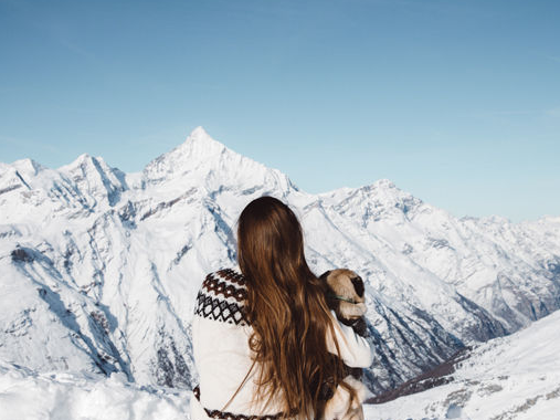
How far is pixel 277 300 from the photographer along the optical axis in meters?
6.01

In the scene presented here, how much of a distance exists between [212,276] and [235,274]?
1.08 ft

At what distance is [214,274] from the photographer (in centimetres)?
654

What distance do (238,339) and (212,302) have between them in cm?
54

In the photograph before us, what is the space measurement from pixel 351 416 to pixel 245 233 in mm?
2860

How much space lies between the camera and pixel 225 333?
6.32 meters

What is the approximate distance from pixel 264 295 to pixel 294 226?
881 millimetres

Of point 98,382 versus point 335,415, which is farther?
point 98,382

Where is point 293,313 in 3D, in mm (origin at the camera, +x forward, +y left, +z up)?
(6130, -160, -1227)

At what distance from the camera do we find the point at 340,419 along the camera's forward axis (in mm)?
6906

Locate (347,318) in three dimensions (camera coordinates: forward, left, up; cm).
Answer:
(648, -84, -137)

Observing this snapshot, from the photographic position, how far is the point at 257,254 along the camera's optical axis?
19.7 feet

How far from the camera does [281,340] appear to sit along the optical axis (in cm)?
613

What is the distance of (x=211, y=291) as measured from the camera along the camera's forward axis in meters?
6.33

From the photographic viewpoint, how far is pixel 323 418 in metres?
6.99

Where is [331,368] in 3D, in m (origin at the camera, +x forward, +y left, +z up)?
(6.53, -0.65, -2.00)

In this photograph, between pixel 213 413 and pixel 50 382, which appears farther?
pixel 50 382

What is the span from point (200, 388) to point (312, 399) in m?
1.49

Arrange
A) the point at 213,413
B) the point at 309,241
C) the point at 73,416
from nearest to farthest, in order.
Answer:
1. the point at 309,241
2. the point at 213,413
3. the point at 73,416

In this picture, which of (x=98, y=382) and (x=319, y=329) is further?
(x=98, y=382)

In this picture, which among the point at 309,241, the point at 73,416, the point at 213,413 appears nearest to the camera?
the point at 309,241

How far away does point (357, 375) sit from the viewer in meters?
6.76

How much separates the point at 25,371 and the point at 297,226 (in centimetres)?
807
